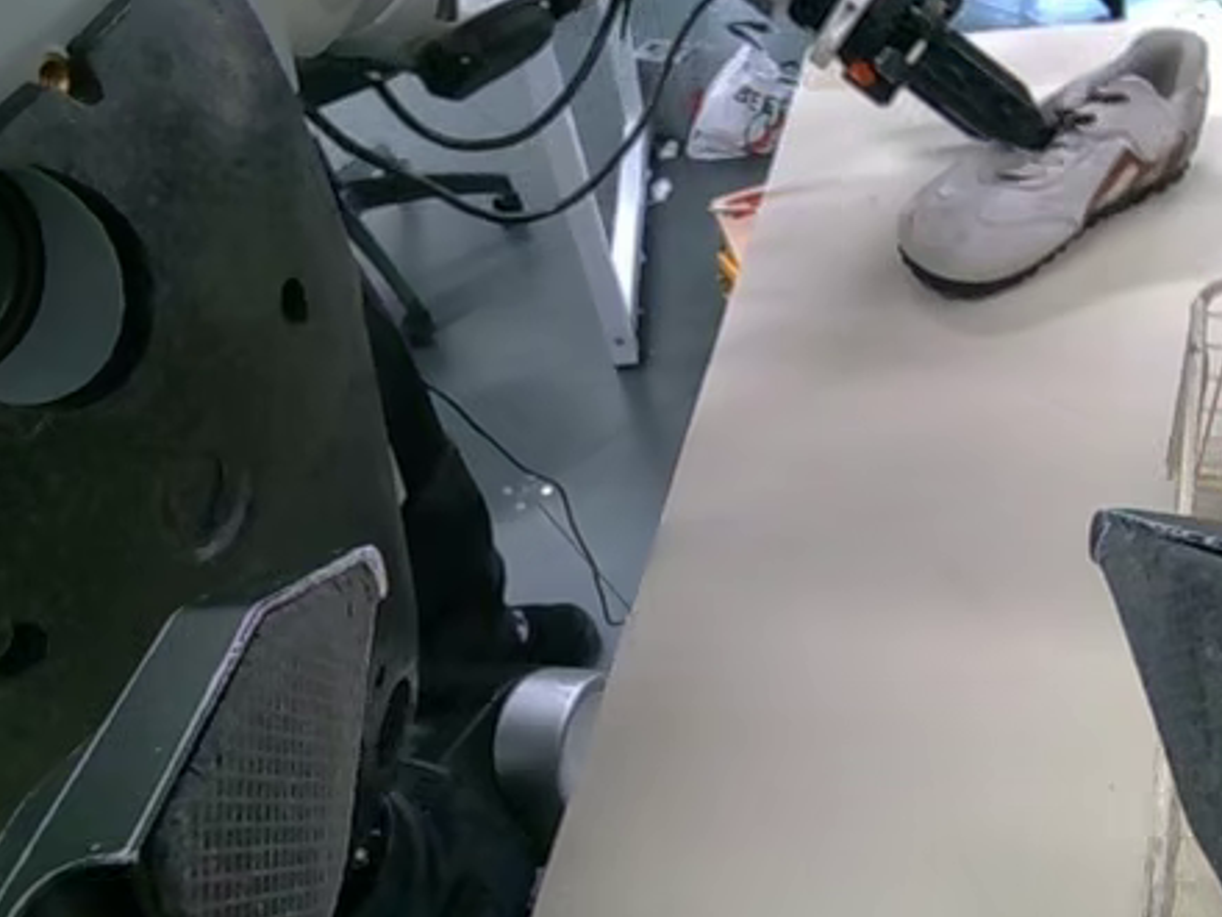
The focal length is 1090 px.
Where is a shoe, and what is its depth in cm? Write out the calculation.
Position in the image: (1006, 207)
Endpoints: (912, 267), (1207, 78)
Size in pixels = √((1207 - 912)² + (267 - 78)²) = 350 px
True size ≈ 15.9 cm
Distance = focal length · true size / size in pixels = 1090 · 15.9 / 350 = 49.5 cm
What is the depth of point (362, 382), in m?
0.279
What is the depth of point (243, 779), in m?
0.074
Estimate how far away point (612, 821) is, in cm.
35.7
